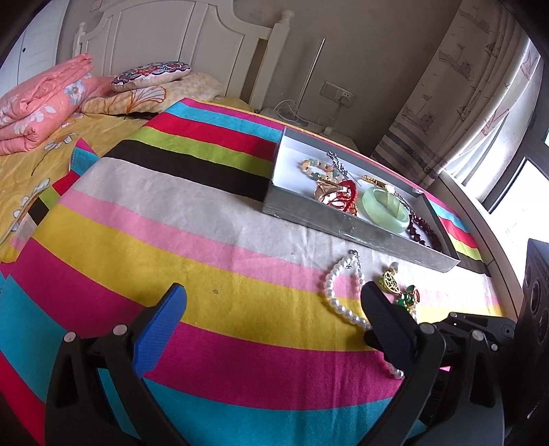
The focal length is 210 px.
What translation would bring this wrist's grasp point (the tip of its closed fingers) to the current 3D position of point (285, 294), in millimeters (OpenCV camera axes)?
(9, 15, 17)

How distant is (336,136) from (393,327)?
1063mm

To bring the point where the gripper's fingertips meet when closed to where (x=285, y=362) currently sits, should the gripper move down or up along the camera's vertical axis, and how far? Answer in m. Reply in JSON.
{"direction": "down", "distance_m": 0.050}

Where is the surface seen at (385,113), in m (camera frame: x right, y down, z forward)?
(0.614, -0.617, 0.929)

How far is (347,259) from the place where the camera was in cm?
18.9

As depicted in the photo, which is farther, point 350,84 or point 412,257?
point 350,84

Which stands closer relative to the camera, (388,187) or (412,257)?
(412,257)

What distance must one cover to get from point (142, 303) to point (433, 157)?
2.855 ft

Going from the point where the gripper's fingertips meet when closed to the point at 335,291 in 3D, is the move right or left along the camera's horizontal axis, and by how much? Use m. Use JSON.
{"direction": "right", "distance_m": 0.051}

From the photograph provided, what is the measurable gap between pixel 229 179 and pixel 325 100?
0.989m

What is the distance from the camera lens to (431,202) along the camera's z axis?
0.420 m

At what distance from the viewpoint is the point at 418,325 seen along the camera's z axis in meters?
0.065

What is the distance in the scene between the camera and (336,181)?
285mm

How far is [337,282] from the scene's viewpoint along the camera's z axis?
0.552ft

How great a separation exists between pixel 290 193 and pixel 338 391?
0.157m

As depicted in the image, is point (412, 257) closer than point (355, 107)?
Yes

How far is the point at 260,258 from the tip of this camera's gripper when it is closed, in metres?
0.034

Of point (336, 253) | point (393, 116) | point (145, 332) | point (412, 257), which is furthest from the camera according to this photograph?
point (393, 116)

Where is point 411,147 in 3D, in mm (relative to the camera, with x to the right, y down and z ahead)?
(592, -335, 722)

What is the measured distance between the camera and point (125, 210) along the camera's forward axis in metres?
0.148

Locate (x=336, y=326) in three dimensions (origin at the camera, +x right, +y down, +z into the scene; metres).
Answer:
(0.046, 0.074, 0.139)

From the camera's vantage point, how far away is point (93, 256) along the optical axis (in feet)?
0.368

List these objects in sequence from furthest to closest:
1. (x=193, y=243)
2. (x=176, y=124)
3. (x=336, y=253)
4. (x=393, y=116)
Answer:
(x=393, y=116) → (x=176, y=124) → (x=336, y=253) → (x=193, y=243)

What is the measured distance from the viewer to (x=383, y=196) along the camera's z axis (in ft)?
0.923

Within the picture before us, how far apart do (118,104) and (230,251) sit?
85.0 centimetres

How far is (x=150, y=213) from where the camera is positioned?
0.155 metres

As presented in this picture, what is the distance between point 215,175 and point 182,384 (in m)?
0.193
